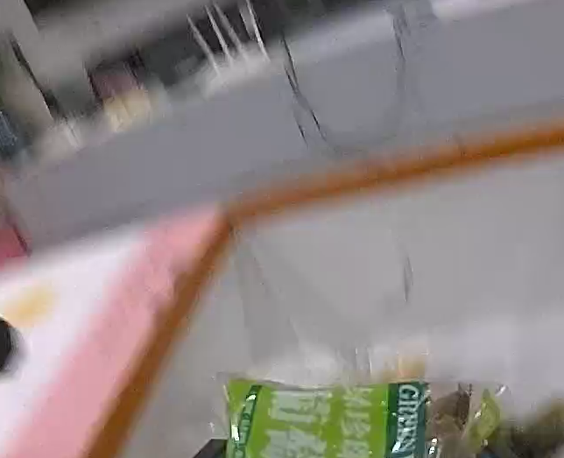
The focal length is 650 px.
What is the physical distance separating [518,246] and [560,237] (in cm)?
2.3

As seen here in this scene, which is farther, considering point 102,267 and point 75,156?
point 75,156

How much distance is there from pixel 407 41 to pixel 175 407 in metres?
1.394

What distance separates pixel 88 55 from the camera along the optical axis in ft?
6.957

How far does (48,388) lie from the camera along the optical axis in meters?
0.540

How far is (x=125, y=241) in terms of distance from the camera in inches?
29.29

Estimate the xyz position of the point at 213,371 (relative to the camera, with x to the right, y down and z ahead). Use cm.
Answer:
(-3.5, 7.0, 31.8)

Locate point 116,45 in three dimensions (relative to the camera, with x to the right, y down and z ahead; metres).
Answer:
(-0.555, -0.612, 2.073)

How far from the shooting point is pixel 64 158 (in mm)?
2021

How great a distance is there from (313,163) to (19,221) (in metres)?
1.132

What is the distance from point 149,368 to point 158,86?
186.9 cm

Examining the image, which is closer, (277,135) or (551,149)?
(551,149)

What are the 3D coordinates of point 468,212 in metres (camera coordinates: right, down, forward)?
(0.095, -0.009, 0.326)

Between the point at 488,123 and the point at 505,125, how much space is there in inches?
1.76

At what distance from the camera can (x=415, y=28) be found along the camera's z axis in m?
1.499

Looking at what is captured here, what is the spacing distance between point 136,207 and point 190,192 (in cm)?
21.2

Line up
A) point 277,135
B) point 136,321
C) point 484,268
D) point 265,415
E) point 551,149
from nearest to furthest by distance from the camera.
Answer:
point 265,415 → point 551,149 → point 484,268 → point 136,321 → point 277,135

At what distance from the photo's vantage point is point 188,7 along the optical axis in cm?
193.1

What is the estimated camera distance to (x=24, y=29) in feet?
6.921

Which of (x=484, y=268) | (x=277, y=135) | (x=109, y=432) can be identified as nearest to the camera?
(x=109, y=432)

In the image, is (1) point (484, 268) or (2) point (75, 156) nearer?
(1) point (484, 268)

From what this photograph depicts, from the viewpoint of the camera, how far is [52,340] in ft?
2.025

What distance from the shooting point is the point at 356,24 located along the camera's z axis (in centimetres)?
169.9
